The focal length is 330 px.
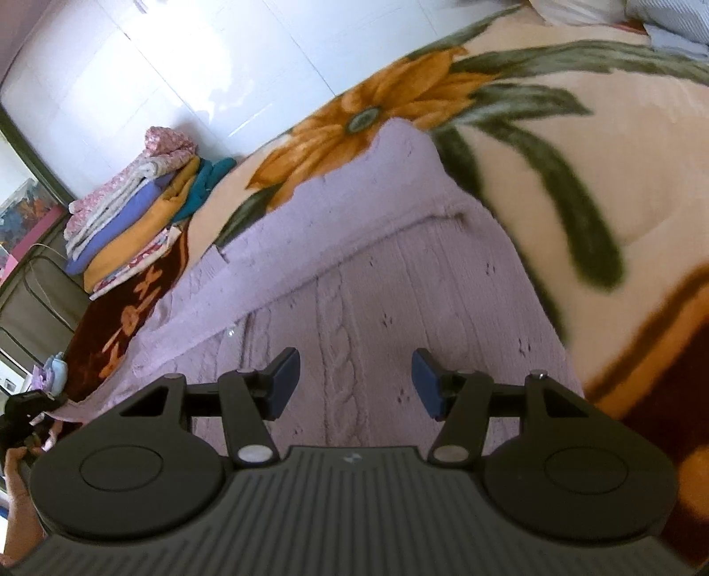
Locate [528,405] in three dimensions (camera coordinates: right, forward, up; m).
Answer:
(0.043, 0.070, -0.032)

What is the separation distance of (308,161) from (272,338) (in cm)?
40.5

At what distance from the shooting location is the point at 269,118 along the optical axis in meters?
0.800

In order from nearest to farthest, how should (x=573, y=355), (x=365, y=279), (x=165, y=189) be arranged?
(x=573, y=355) < (x=365, y=279) < (x=165, y=189)

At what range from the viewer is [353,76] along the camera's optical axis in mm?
751

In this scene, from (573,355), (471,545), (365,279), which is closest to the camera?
(471,545)

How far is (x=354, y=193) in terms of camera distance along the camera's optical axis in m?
0.306

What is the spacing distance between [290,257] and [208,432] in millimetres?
168

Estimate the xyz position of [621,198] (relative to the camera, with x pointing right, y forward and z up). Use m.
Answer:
(0.167, 0.153, 0.050)

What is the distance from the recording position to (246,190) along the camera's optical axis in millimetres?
628

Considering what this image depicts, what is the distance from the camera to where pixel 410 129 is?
0.297 metres

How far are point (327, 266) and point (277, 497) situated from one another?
21.6cm

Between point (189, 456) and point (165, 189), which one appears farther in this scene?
point (165, 189)

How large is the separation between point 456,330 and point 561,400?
3.85 inches

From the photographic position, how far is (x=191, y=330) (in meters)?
0.312

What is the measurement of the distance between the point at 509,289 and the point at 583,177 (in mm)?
103

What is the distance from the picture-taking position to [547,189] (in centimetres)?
18.7

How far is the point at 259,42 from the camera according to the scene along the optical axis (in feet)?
2.140

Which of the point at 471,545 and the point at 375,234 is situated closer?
the point at 471,545

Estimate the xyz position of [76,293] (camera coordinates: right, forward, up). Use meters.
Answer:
(-0.839, 0.740, -0.048)

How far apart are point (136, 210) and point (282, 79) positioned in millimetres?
489

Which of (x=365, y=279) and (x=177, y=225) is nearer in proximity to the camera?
(x=365, y=279)

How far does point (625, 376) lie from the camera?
0.115m
